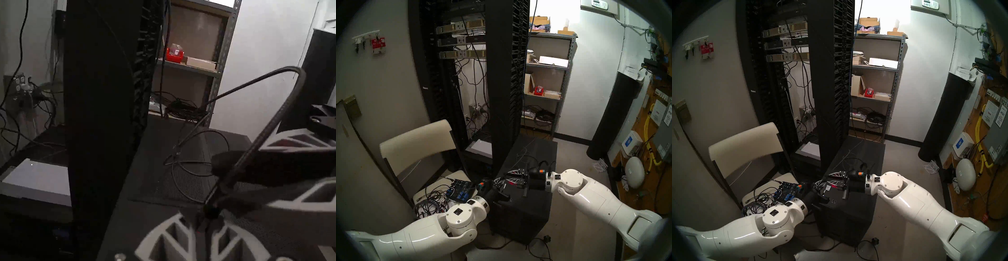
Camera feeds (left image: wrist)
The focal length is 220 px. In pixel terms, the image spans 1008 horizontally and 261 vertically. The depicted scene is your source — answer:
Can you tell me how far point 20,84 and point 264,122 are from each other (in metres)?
1.77

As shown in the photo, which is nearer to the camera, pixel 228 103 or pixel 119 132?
pixel 119 132

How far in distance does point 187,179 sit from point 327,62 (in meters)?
1.47

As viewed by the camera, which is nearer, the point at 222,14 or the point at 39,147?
the point at 39,147

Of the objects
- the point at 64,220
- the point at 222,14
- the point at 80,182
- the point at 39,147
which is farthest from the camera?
the point at 222,14

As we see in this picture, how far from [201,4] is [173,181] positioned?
1.24 m

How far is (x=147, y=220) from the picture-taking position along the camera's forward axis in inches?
11.96

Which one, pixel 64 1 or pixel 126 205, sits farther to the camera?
pixel 64 1

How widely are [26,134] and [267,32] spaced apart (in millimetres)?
1789

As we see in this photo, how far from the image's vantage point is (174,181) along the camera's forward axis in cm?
40.5

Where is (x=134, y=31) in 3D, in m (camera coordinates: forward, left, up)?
(0.403, 0.062, 0.178)

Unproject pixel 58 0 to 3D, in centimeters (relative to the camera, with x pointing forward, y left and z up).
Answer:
(148.7, 76.7, 90.4)

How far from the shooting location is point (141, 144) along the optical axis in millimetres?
523

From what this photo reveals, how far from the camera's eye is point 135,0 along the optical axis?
1.258 ft

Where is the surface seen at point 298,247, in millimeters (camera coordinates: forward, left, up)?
(281, -197, -178)

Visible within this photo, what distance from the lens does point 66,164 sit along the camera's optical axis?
981mm

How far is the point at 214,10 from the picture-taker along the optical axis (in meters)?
1.35

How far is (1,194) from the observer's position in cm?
77.8

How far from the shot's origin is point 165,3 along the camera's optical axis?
23.58 inches

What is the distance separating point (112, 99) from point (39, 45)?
1.31 m

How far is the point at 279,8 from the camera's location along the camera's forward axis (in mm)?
1483

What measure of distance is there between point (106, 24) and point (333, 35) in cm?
150.7

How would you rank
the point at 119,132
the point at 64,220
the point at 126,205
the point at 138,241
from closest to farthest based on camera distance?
the point at 138,241
the point at 126,205
the point at 119,132
the point at 64,220
